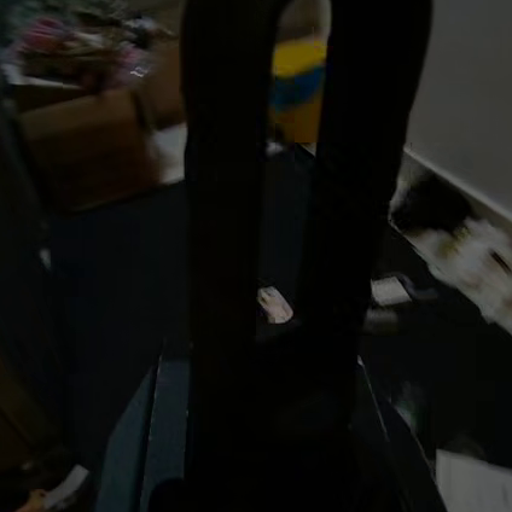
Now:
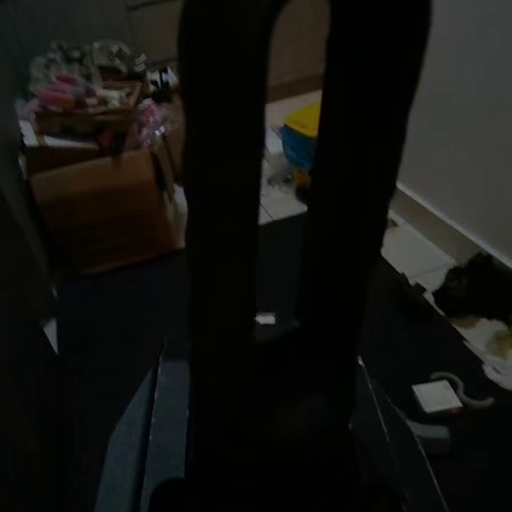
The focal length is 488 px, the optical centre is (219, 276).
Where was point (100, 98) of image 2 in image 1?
[80, 40]
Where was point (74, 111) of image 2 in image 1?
[56, 52]
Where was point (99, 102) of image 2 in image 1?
[79, 44]
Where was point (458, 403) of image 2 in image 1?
[406, 296]
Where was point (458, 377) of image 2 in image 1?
[407, 276]
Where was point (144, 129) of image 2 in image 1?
[122, 70]
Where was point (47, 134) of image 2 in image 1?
[31, 75]
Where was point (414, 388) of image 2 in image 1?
[369, 284]
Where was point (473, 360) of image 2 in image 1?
[420, 262]
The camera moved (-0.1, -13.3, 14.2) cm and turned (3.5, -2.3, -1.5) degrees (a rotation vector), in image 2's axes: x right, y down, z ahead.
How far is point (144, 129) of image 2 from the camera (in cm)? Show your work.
Match in image 1: (122, 70)
Lens distortion: small
With the camera's turn undone = (122, 70) rotated by (-3.5, 2.3, 1.5) degrees = (149, 103)
Disparity in y = 103 - 129 = -26 px
Pixels from centre = 103 - 276 = -173 px
Depth = (focal length * move down - pixels from centre * move ahead) / disparity = (488 * (-13.3) - (-173) * 14.2) / (-26) = (-6490.4 - (-2456.6)) / (-26) = -4033.8 / (-26) = 155.1 cm
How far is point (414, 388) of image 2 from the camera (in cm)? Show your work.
Match in image 1: (369, 284)
Lens distortion: small
With the camera's turn undone = (369, 284) rotated by (-3.5, 2.3, 1.5) degrees = (391, 318)
Disparity in y = 318 - 388 = -70 px
Pixels from centre = 318 - 276 = 42 px
Depth = (focal length * move down - pixels from centre * move ahead) / disparity = (488 * (-13.3) - 42 * 14.2) / (-70) = (-6490.4 - 596.4) / (-70) = -7086.8 / (-70) = 101.2 cm
